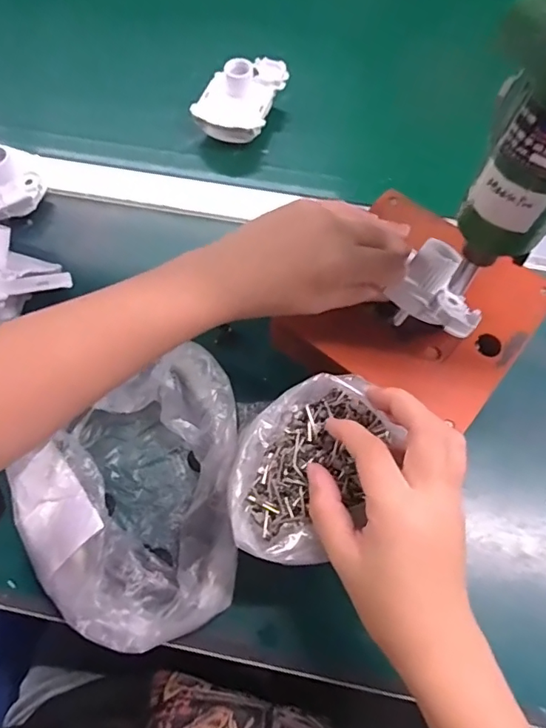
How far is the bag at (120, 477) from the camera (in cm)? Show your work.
Edge pixels: (161, 357), (159, 645)
Actual span: about 19.7 cm
Span in pixels = sqrt((161 - 159)^2 + (645 - 357)^2) = 288 px
Focal length: about 510 px
Depth = focal length * actual span / span in pixels = 510 * 19.7 / 288 = 34.9 cm
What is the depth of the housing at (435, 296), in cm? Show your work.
Edge pixels: (434, 238), (435, 326)
Actual span: about 5.8 cm
Span in pixels = sqrt((435 - 434)^2 + (326 - 238)^2) = 88 px
Depth = focal length * actual span / span in pixels = 510 * 5.8 / 88 = 33.6 cm
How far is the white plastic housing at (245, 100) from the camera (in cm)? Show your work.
Edge pixels: (272, 59), (212, 138)
Actual span: about 9.9 cm
Span in pixels = sqrt((272 - 212)^2 + (138 - 59)^2) = 99 px
Depth = focal length * actual span / span in pixels = 510 * 9.9 / 99 = 51.0 cm
